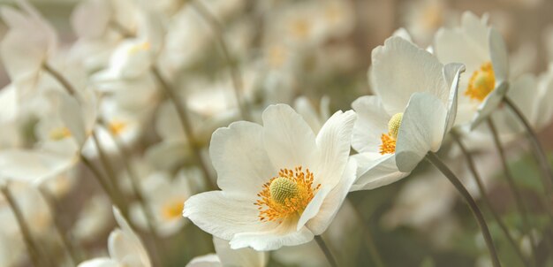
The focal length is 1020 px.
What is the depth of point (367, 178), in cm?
25.0
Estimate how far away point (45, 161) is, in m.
0.371
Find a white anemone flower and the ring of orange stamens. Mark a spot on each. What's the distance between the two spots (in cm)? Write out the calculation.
White anemone flower: pixel (276, 180), depth: about 27.3 cm
Ring of orange stamens: pixel (285, 194), depth: about 26.9 cm
Gap across the image: about 0.4 cm
Depth gap = 27.3 - 26.9 = 0.4 cm
Straight-line distance = sqrt(gap across the image^2 + depth gap^2) = sqrt(0.4^2 + 0.4^2) = 0.6 cm
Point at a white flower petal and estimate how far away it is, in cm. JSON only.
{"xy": [223, 214], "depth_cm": 26.6}
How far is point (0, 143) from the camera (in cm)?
39.8
